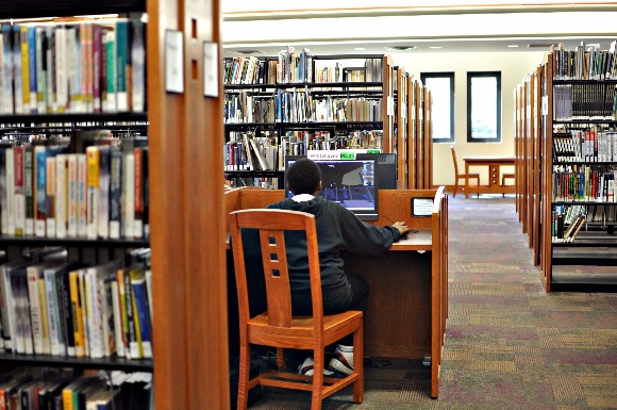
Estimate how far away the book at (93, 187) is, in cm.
245.1
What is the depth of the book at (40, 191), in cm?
251.6
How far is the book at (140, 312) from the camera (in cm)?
245.1
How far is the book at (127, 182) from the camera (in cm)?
243.4
